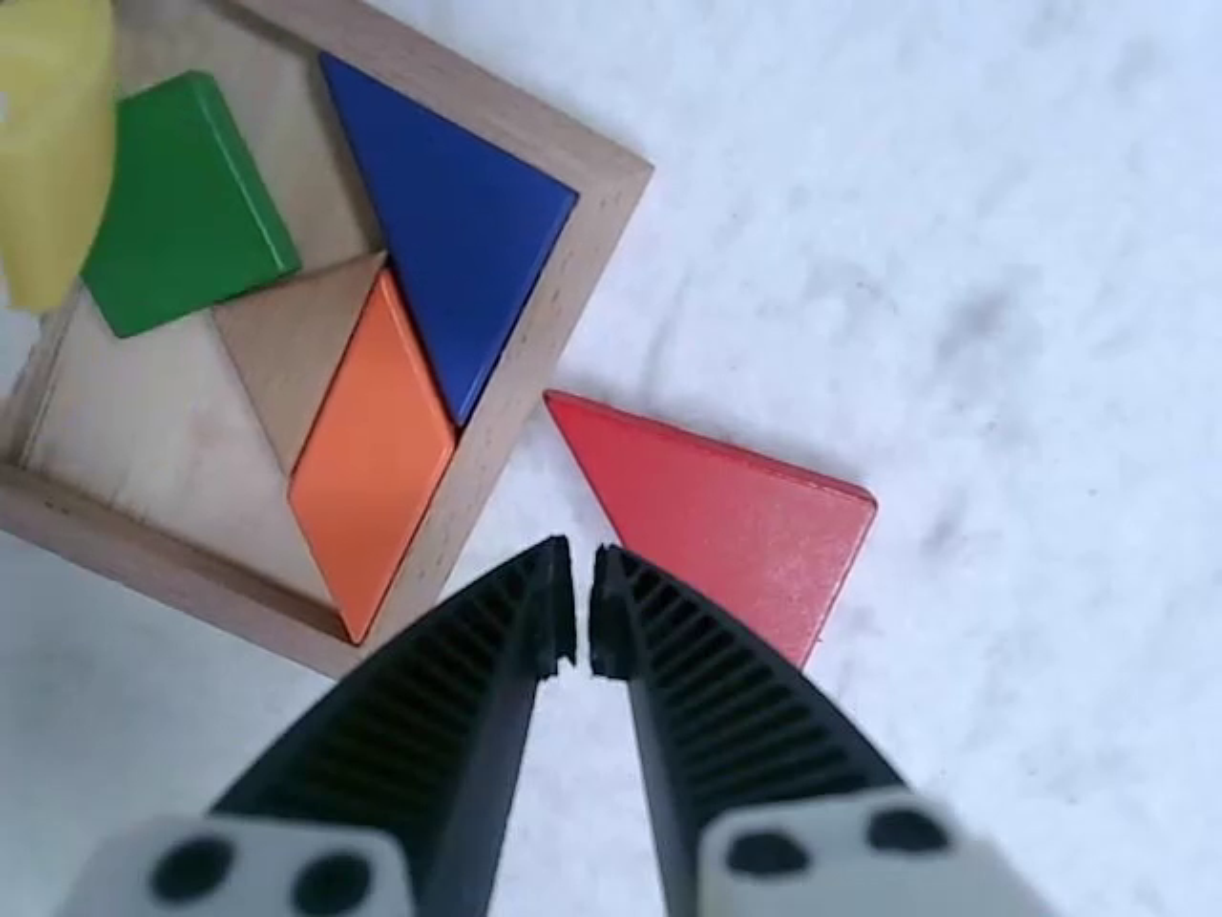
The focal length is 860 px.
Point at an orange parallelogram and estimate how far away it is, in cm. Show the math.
Location: (375, 459)
Edge pixels: (310, 430), (435, 485)
Apparent size = sqrt((435 - 310)^2 + (485 - 430)^2) = 137 px
Actual size ≈ 2.6 cm
Depth = focal length * actual size / apparent size = 860 * 2.6 / 137 = 16.3 cm
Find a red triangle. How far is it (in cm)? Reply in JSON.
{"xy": [736, 518], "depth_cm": 17.3}
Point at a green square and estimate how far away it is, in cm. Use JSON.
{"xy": [180, 199], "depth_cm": 15.1}
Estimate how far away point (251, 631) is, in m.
0.180
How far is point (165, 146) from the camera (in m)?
0.148
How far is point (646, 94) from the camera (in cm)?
15.6
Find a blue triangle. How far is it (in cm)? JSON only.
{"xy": [449, 199], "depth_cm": 15.2}
